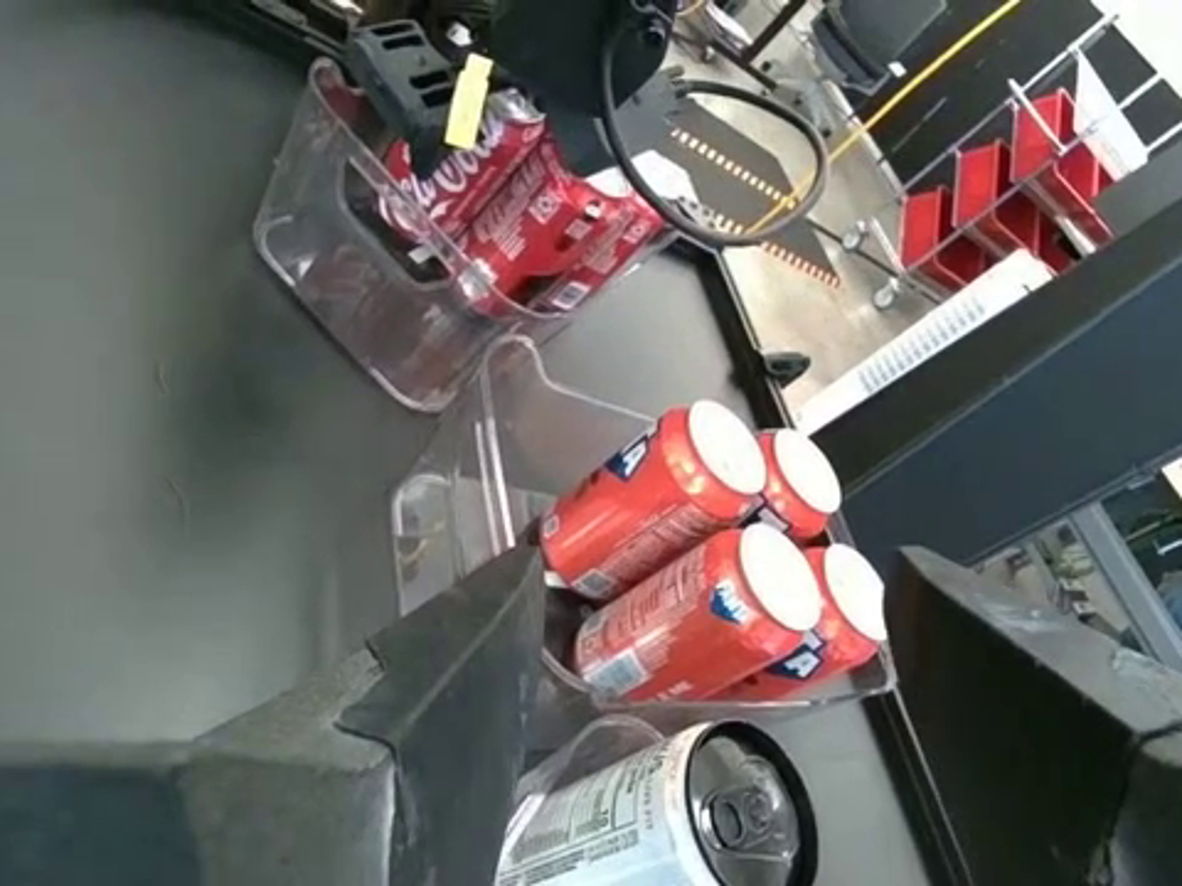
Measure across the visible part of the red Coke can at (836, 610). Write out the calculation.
Real span ≈ 8.4 cm
Opposite edges: (784, 698), (866, 561)
Span in the image = √((866 - 784)² + (698 - 561)²) = 160 px
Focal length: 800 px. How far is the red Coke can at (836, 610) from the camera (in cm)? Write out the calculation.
Depth = focal length × real span / span in the image = 800 × 8.4 / 160 = 42.0 cm
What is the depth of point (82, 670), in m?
0.278
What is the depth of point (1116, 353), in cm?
130.2
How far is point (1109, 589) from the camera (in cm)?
283.9
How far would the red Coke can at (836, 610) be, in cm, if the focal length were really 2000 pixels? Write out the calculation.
Depth = focal length × real span / span in the image = 2000 × 8.4 / 160 = 105.0 cm
